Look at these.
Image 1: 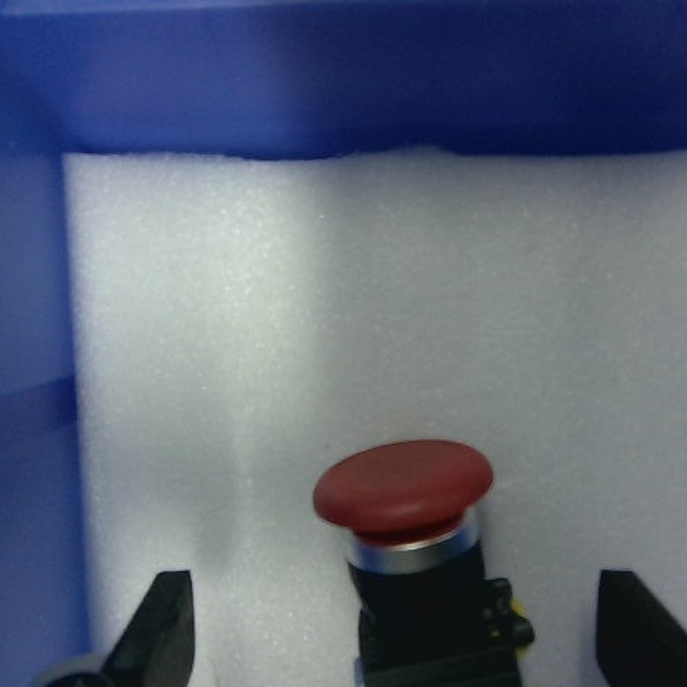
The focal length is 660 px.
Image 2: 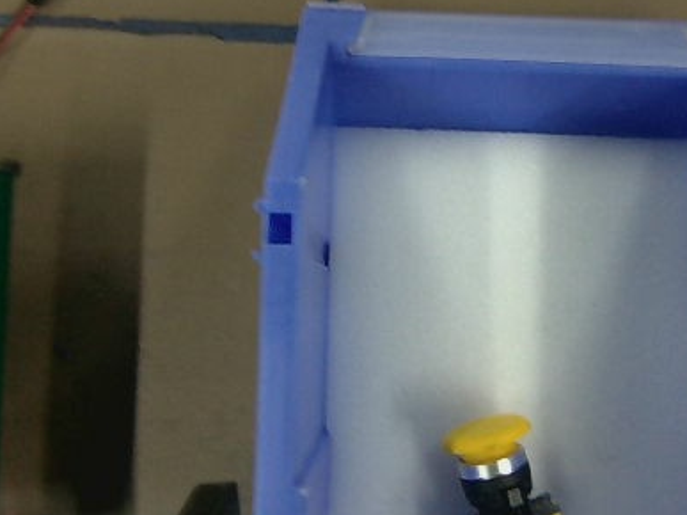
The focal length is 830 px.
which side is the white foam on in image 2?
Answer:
Right
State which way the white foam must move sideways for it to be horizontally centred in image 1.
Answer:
Left
